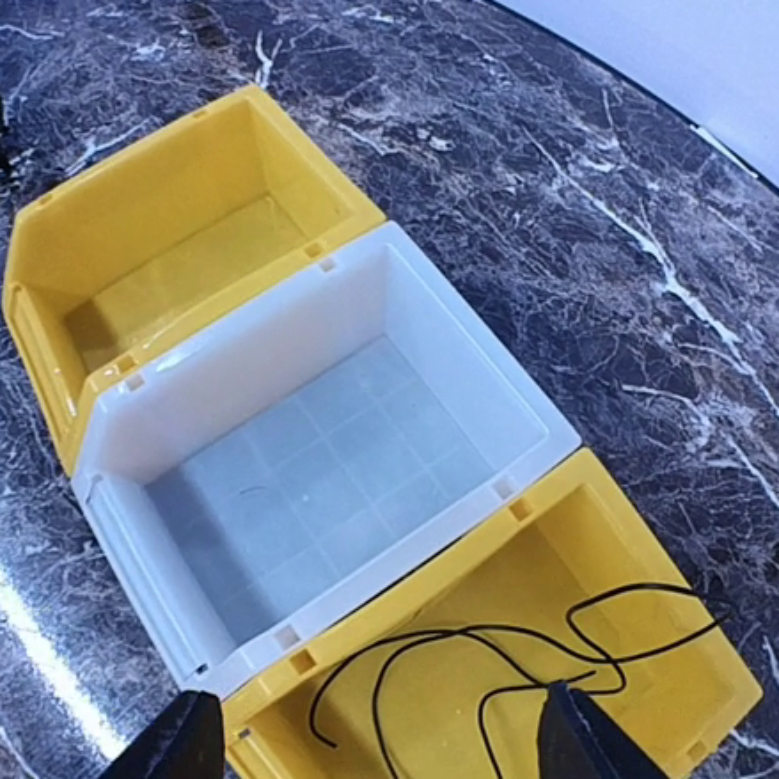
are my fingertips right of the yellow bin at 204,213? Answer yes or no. Yes
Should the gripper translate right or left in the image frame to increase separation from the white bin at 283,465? Right
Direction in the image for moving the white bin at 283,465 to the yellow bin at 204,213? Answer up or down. Up
